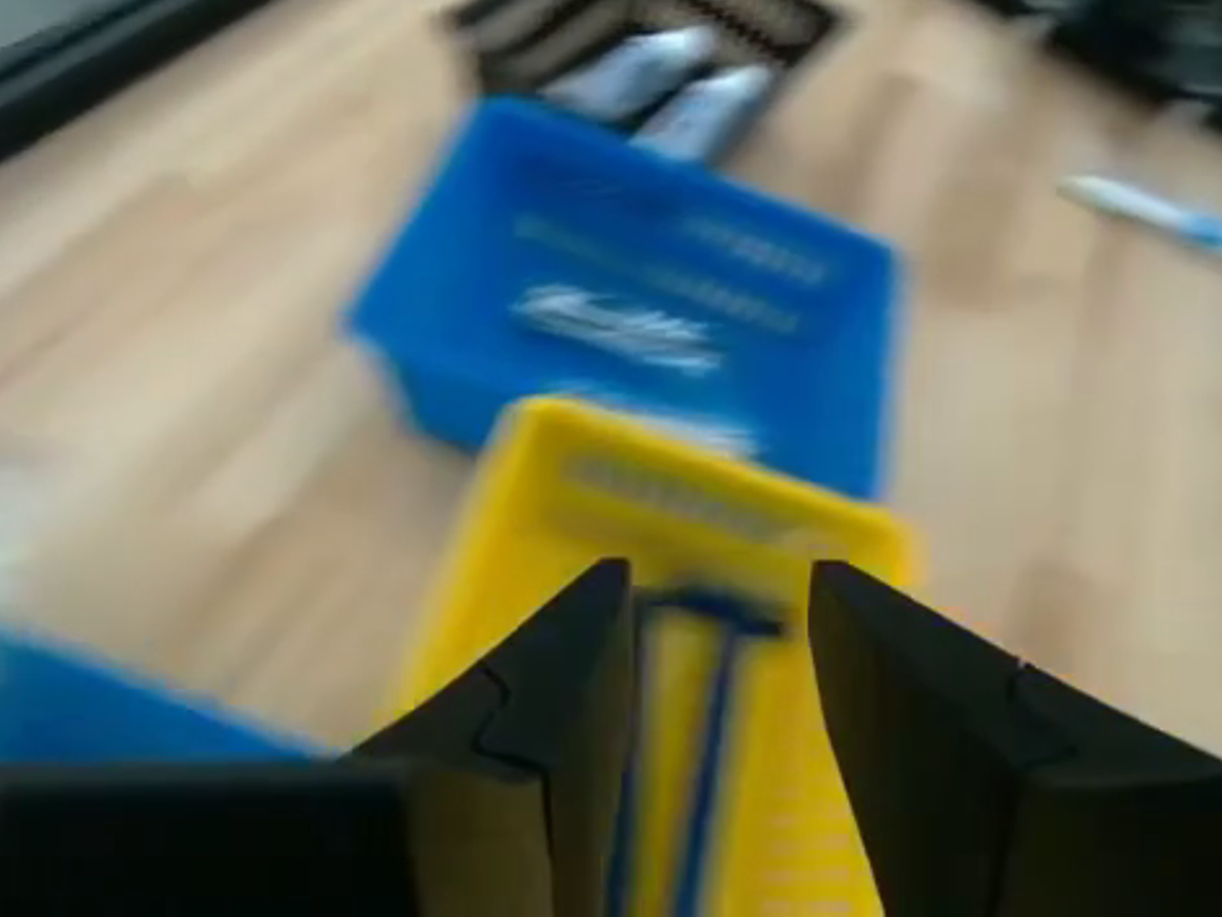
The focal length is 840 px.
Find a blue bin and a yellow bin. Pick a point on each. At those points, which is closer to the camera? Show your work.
Blue bin: at (557, 208), depth ~ 30.3 cm
Yellow bin: at (594, 490), depth ~ 24.0 cm
Depths: 24.0 < 30.3
Closer: yellow bin
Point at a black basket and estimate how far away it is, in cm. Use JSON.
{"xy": [529, 27], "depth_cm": 34.0}
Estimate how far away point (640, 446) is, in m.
0.225
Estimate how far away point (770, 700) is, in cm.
25.2
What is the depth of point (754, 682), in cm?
25.4
